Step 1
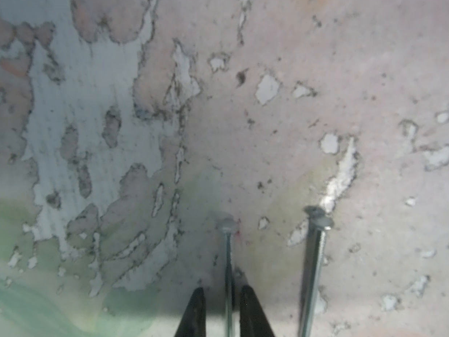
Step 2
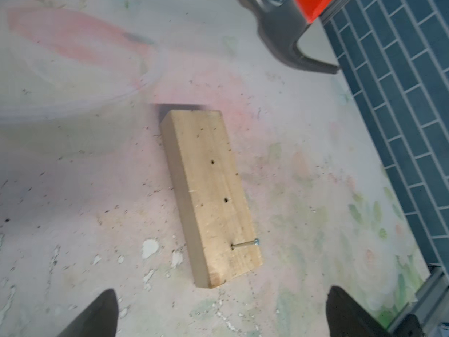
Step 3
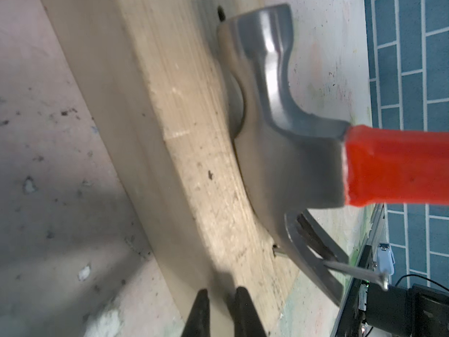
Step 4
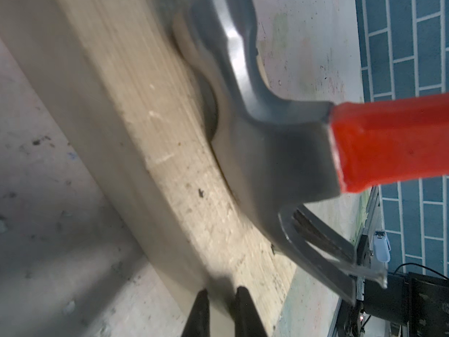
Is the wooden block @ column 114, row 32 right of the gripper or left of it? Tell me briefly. Left.
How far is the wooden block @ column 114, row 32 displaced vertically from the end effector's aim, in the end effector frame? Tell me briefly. 0.086 m up.
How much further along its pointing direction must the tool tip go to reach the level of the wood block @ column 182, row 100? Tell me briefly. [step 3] 0.011 m in the pointing direction.
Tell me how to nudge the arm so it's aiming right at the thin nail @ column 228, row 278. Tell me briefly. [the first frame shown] Roughly 0.003 m right and 0.007 m up.
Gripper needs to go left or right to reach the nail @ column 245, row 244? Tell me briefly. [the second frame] The nail @ column 245, row 244? right.
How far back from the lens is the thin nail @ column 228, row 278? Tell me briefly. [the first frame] Close to 0.092 m.
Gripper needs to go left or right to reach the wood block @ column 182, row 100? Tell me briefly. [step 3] I'd say left.
